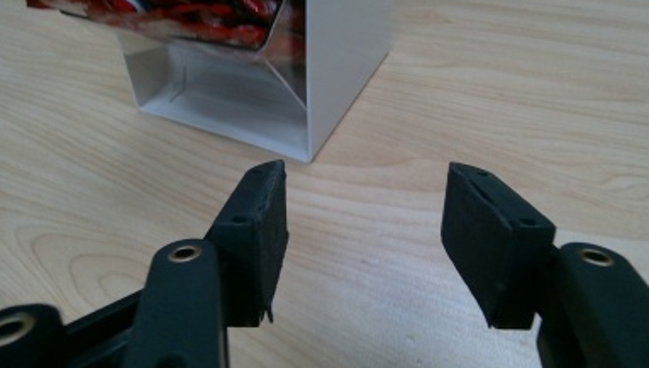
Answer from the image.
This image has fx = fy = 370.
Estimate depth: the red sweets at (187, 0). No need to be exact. 15 centimetres.
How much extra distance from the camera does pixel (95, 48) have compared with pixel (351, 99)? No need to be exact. 9 centimetres.
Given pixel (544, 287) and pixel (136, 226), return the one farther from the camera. Pixel (136, 226).
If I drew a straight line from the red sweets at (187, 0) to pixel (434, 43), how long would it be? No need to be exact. 19 centimetres.
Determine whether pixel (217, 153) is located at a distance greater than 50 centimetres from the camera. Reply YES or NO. NO.
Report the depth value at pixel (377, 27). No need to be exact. 24 centimetres.
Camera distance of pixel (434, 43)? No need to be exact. 28 centimetres.
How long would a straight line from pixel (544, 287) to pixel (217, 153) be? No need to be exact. 19 centimetres.
